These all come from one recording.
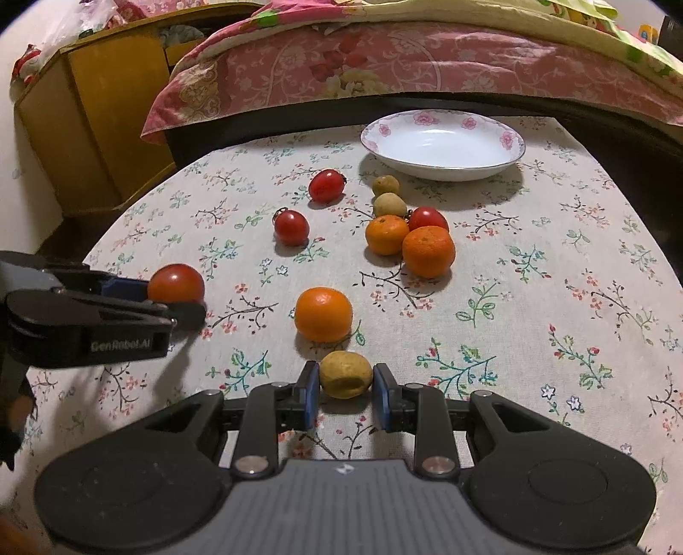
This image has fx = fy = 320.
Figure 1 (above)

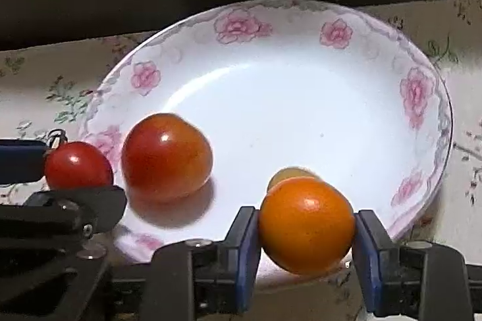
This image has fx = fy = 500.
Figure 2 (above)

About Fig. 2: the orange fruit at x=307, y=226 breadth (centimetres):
3
